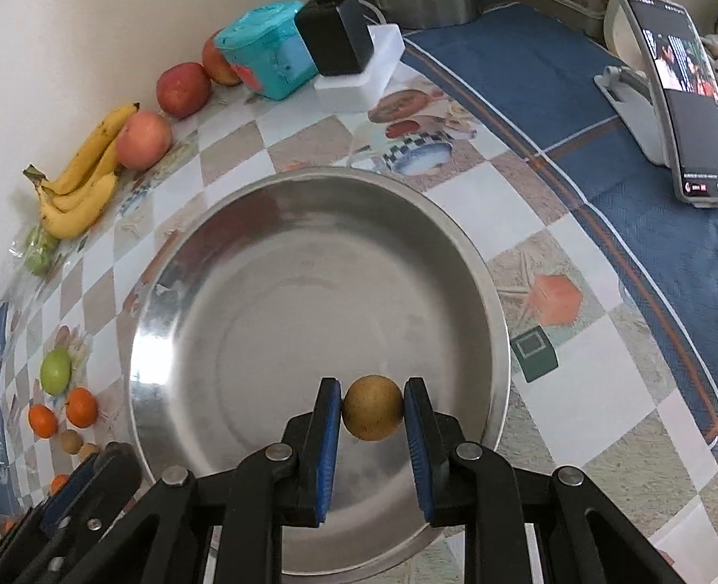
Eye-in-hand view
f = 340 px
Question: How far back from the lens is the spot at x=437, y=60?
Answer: 26.1 cm

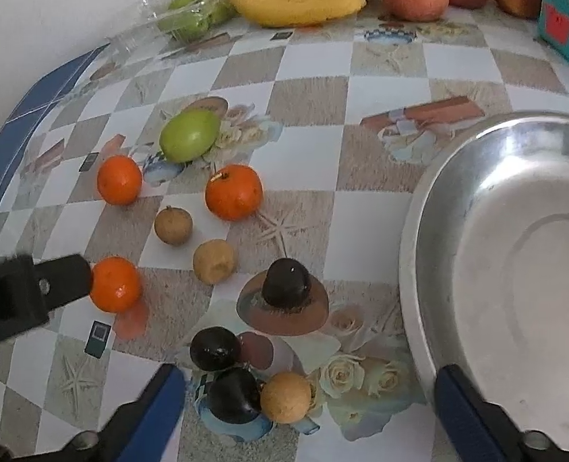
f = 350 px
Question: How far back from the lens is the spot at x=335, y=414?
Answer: 15.6 cm

